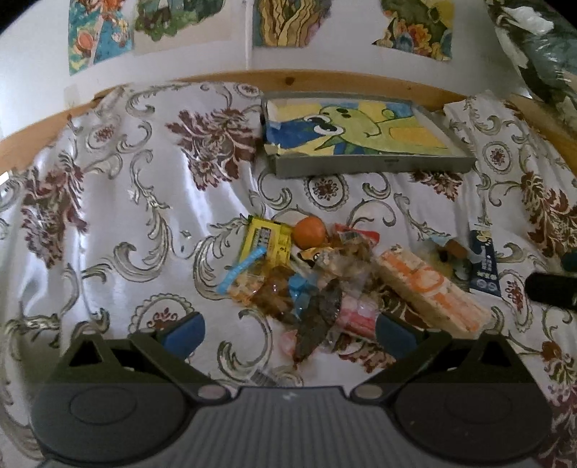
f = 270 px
(1) Which has the larger depth value, the point at (309, 358) or the point at (201, 412)?
(A) the point at (201, 412)
(B) the point at (309, 358)
Solution: B
(2) Depth check: which is nearer the camera, the point at (416, 141) or the point at (338, 297)?
(A) the point at (416, 141)
(B) the point at (338, 297)
Solution: B
(3) Need to know if the point at (287, 108) is further from the camera than the point at (505, 291).
(A) No
(B) Yes
Solution: B
(4) distance camera the point at (481, 293)
(A) 4.4 inches
(B) 9.1 inches
Solution: B
